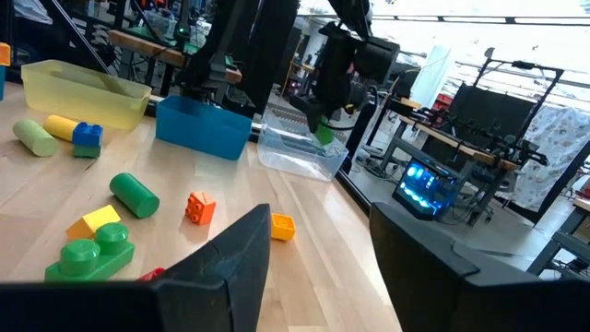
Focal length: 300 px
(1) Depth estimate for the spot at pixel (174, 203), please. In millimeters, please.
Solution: 406 mm
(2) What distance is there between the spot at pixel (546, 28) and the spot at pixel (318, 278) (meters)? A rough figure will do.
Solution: 5.11 m
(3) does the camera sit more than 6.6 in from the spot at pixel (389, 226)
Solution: No
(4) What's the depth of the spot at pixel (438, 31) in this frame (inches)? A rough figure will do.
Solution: 180 in
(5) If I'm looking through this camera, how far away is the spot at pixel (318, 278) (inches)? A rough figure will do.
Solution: 15 in
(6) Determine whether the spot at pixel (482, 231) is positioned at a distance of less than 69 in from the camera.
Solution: No
